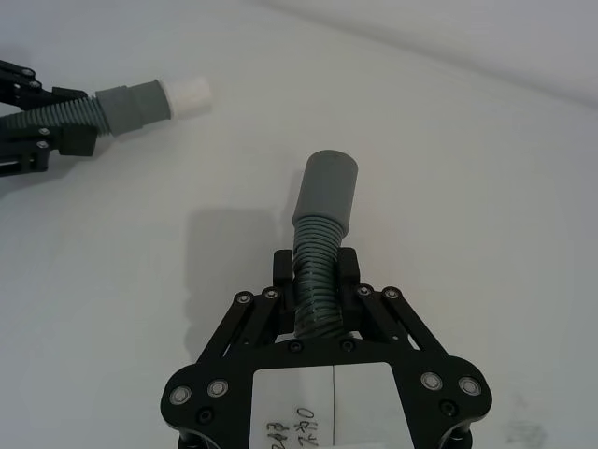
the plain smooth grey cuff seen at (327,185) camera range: 17.2 centimetres
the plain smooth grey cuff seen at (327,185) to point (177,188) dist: 8.4 centimetres
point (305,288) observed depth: 15.7 centimetres
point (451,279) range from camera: 18.4 centimetres
